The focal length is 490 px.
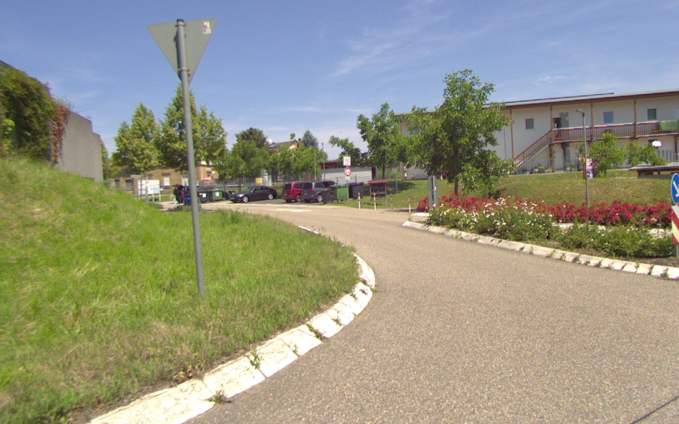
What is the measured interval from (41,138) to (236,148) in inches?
1455

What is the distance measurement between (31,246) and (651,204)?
63.6ft

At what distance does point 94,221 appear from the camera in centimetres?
1144

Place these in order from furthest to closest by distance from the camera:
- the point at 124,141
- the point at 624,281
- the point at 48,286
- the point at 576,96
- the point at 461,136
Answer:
1. the point at 576,96
2. the point at 124,141
3. the point at 461,136
4. the point at 624,281
5. the point at 48,286

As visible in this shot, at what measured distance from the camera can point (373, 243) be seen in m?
13.3

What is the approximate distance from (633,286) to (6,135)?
52.3 ft

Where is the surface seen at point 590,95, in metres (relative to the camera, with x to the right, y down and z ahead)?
(23.03, -10.29, 43.80)

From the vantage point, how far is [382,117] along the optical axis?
132ft

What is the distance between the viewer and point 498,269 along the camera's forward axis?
9053 mm

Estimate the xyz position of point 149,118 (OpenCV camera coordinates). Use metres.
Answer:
(-14.65, -6.94, 37.49)

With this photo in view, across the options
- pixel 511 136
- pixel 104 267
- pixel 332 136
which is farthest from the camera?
pixel 511 136

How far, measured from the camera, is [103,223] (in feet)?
36.5

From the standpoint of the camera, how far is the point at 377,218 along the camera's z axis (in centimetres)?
2235

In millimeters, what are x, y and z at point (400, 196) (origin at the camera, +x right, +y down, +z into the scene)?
(4526, -1149, 35787)

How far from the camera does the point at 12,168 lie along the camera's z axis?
1150 centimetres

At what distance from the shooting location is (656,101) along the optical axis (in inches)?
1733

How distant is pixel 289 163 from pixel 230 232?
32.5 m

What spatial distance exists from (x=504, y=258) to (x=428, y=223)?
6.85 metres

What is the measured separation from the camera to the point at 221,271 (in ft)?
27.5

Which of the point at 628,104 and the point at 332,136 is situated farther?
the point at 628,104

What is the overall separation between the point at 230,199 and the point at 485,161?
27.4m

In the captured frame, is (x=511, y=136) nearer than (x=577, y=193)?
No
